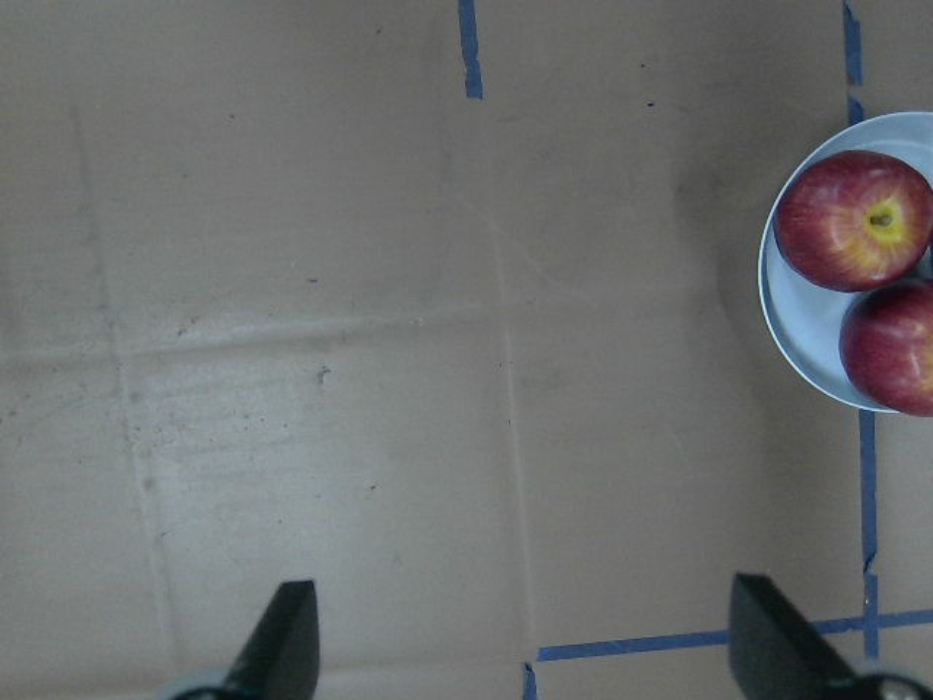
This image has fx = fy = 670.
If the camera swivels sideways, in which direction, right or left, does the plate located at column 805, row 312 get centred before it is lost?
a. right
b. left
Answer:
a.
A stop to keep the apple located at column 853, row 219 from being shoved away by the gripper should go on which side of the apple, right or left, in the camera's view?
a. left
b. right
Answer:
b.
After a top-bottom mirror of this image, would the apple sit in the left or right half?
a. left
b. right
Answer:
b.
